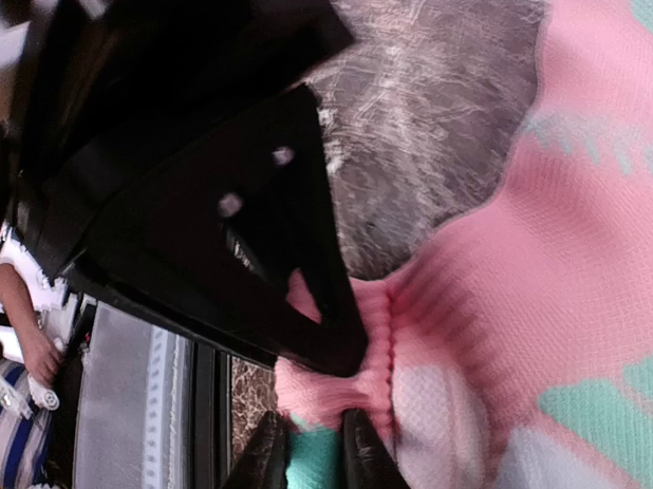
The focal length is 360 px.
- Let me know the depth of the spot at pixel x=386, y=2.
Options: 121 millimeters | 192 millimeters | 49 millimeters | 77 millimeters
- 192 millimeters
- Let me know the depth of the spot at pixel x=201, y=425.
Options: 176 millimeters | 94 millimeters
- 176 millimeters
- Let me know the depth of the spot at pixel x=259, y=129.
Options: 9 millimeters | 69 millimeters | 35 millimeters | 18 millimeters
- 69 millimeters
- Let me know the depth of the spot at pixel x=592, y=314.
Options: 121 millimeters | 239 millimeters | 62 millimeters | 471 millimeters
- 62 millimeters
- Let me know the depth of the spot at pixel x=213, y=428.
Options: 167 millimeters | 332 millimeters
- 167 millimeters
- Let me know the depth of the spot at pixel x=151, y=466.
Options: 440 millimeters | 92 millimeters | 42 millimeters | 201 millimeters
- 201 millimeters
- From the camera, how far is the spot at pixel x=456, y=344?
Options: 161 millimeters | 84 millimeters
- 84 millimeters
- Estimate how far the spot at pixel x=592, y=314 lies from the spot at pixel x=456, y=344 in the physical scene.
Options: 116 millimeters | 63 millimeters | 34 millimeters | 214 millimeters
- 34 millimeters
